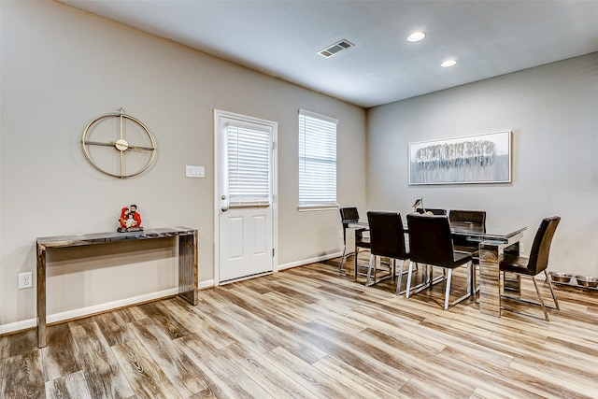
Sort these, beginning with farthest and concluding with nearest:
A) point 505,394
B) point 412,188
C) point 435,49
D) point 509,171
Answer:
point 412,188, point 509,171, point 435,49, point 505,394

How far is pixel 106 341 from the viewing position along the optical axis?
2.29 m

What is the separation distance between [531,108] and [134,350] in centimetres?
507

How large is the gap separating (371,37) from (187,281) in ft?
10.4

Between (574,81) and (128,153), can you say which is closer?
(128,153)

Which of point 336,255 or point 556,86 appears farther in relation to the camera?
point 336,255

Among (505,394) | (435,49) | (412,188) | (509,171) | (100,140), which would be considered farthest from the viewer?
(412,188)

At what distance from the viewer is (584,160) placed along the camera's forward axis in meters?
3.60

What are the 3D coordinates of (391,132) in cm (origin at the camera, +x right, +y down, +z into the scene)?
(164, -120, 543)

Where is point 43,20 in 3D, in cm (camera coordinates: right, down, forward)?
(-213, -149, 255)

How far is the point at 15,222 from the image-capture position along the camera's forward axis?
2.44 metres

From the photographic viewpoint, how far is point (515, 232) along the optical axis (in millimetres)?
2953

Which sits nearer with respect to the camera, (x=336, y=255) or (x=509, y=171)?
(x=509, y=171)

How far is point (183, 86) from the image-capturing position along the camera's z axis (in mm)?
3355

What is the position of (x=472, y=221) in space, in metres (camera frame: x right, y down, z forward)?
(2.14, 0.28, 3.77)

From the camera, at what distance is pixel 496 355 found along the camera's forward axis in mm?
2082

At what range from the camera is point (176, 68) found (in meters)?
3.30

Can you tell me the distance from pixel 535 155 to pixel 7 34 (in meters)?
5.61

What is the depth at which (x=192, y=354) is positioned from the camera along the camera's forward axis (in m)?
2.11

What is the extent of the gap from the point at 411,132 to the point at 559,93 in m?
1.91

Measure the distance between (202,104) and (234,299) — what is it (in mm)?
2204

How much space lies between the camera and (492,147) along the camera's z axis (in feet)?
13.9

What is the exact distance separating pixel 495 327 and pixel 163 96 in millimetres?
3776
